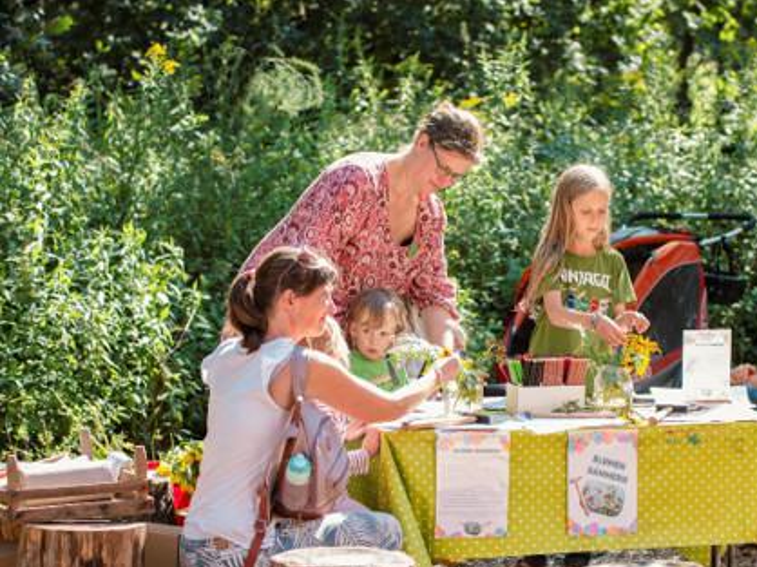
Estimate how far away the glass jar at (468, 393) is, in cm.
589.3
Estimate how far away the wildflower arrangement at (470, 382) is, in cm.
587.1
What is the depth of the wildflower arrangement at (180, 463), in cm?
635.9
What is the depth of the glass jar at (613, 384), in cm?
593.8
